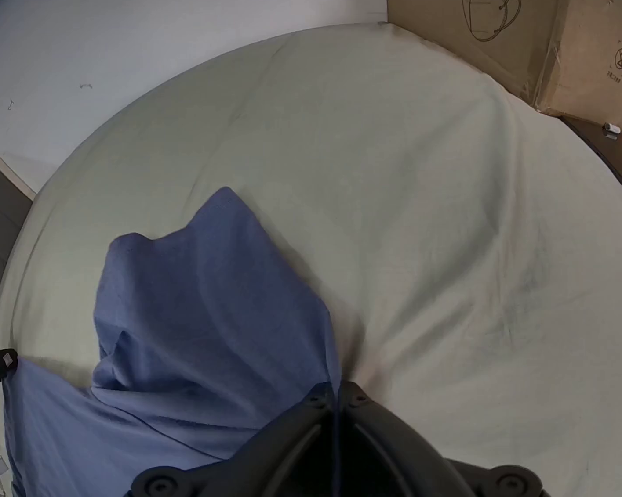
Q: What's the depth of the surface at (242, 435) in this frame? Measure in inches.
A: Around 3.9 in.
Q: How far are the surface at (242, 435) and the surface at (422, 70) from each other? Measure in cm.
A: Around 41.7 cm.
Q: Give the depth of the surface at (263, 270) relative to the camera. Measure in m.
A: Around 0.141 m.
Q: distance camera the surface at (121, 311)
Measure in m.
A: Around 0.123 m.
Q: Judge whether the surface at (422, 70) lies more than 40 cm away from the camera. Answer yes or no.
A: No.
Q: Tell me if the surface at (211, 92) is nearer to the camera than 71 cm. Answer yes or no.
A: Yes.
